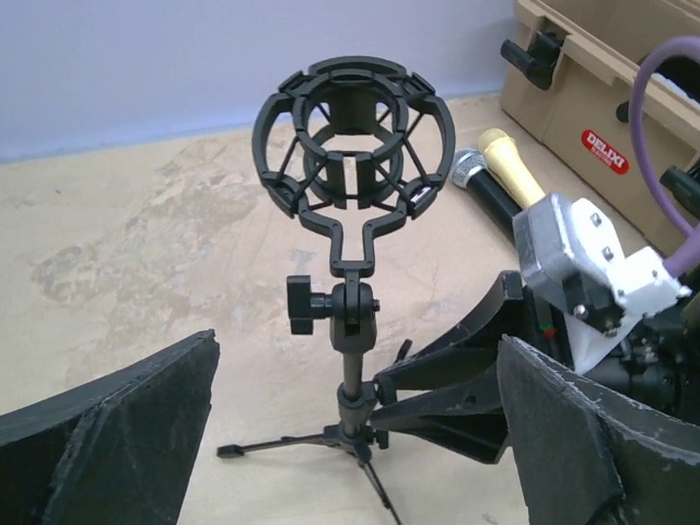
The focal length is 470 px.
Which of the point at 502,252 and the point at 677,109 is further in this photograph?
the point at 502,252

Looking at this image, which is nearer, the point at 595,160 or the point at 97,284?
the point at 97,284

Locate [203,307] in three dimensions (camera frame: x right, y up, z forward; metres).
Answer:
(-0.151, -0.047, 0.501)

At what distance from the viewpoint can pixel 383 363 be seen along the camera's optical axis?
467mm

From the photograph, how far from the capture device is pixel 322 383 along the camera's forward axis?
1.487 ft

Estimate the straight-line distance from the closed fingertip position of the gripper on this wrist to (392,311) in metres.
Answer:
0.358

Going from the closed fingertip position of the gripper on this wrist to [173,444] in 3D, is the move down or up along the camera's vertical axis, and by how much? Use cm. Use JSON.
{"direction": "down", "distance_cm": 1.9}

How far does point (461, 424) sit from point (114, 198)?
0.509 meters

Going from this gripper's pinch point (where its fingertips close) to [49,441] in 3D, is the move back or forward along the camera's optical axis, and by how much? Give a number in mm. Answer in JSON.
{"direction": "back", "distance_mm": 73}

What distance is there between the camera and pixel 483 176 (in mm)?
578

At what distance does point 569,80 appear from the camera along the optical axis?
0.571 meters

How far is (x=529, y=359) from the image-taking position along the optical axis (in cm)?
11.4

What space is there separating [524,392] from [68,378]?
462mm

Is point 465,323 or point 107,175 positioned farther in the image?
point 107,175

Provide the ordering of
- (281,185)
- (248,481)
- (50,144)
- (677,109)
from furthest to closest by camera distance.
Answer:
(50,144)
(677,109)
(248,481)
(281,185)

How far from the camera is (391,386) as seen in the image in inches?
11.40

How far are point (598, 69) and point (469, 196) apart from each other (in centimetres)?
20.6

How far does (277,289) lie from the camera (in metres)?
0.517

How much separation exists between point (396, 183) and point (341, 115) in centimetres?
4.7

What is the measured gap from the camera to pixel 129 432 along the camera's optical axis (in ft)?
0.319

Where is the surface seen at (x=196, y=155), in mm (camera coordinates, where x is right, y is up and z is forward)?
(-203, 142, 643)

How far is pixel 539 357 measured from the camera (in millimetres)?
115

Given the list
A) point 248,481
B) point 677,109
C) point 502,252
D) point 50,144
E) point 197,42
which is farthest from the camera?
point 50,144

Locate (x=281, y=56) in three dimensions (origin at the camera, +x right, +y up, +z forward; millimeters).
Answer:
(-91, 279, 644)

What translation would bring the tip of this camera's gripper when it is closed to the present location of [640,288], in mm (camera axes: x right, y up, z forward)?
(98, 17, 6)

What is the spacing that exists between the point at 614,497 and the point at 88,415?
0.089 meters

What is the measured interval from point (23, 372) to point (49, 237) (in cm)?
16.6
